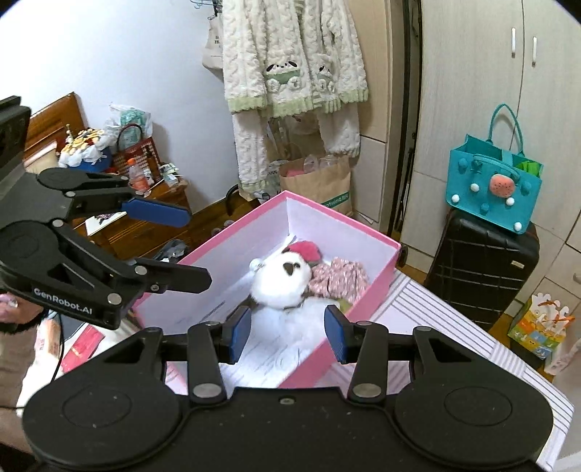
Query: If I'm looking through this camera, how far away is pixel (210, 367)?
Result: The scene depth at pixel (210, 367) is 7.2 centimetres.
Query: Does pixel (277, 184) lie beyond 80 centimetres of the camera?
Result: yes
Query: From the camera, how far is pixel (454, 48)?
Result: The range from the camera to pixel (454, 48) is 53.2 centimetres.
Query: Need to know the nearer one: pixel (441, 128) or pixel (159, 105).
Result: Out of pixel (441, 128) and pixel (159, 105), closest to the camera is pixel (441, 128).
